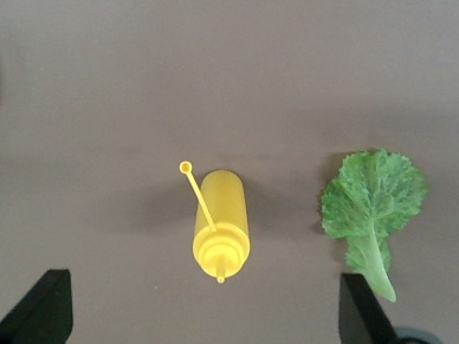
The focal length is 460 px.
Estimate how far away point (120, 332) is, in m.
0.55
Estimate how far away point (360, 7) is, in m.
0.48
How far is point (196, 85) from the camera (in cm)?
48.7
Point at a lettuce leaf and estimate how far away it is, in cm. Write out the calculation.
Location: (373, 203)
Opposite edges: (320, 205), (400, 229)
Apparent span = √((400 − 320)² + (229 − 205)²) = 84 px
Physical span ≈ 9.6 cm
Depth = focal length × physical span ÷ apparent span = 460 × 9.6 ÷ 84 = 52.6 cm
